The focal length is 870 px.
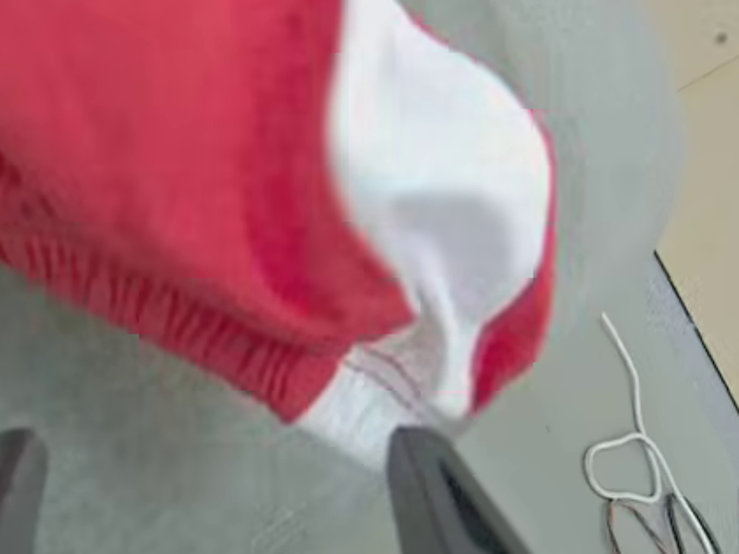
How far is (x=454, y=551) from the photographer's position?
0.084m

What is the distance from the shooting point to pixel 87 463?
0.424ft

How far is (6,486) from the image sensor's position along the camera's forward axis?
0.084 m

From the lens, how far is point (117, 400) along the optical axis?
137 millimetres

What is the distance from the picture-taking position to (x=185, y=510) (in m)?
0.144
